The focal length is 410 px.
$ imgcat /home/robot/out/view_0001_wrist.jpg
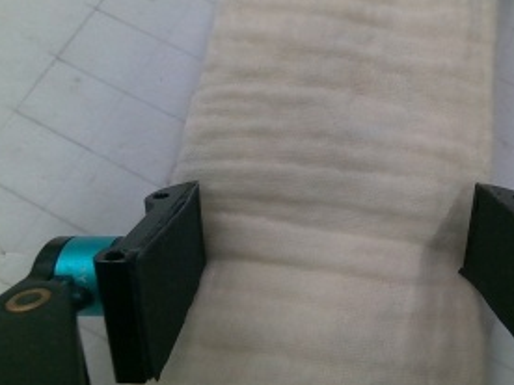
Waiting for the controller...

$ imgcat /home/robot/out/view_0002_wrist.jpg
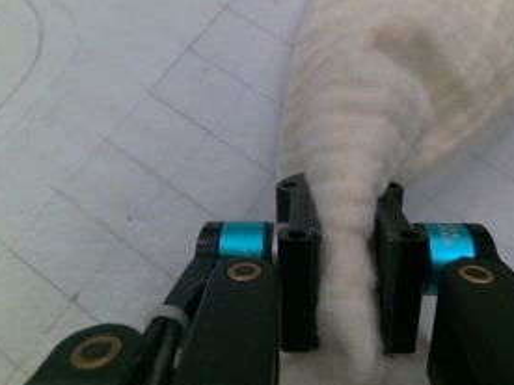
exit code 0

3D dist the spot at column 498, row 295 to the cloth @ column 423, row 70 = 5.2 cm
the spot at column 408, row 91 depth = 8.6 cm
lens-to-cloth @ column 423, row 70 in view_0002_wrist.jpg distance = 8.7 cm
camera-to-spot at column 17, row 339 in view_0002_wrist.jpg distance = 11.1 cm
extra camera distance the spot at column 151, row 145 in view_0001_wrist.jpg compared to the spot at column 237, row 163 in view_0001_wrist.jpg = 2.3 cm
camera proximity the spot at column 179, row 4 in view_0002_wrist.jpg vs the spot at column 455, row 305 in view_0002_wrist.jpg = the spot at column 455, row 305 in view_0002_wrist.jpg
